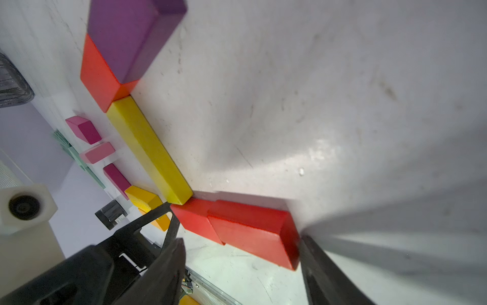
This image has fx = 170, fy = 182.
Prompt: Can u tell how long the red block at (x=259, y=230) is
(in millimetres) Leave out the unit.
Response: 62

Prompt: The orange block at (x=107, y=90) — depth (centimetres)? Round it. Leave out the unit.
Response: 11

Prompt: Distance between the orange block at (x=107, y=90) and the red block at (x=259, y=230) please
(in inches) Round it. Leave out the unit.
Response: 5

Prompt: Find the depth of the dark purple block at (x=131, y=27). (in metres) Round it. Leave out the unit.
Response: 0.07

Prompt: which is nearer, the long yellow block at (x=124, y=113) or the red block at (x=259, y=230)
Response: red block

